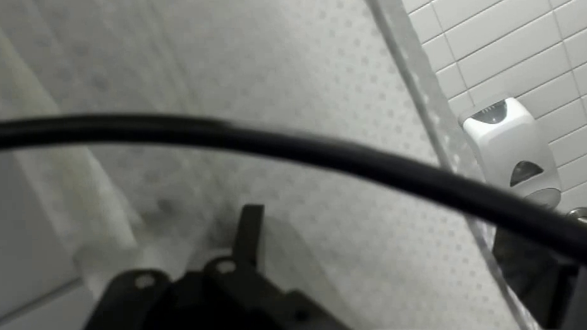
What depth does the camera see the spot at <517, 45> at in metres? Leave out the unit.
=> 1.067
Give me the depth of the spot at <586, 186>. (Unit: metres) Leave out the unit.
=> 1.239
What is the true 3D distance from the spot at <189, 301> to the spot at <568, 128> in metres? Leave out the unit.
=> 1.281
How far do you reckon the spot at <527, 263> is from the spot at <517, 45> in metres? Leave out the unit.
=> 1.072
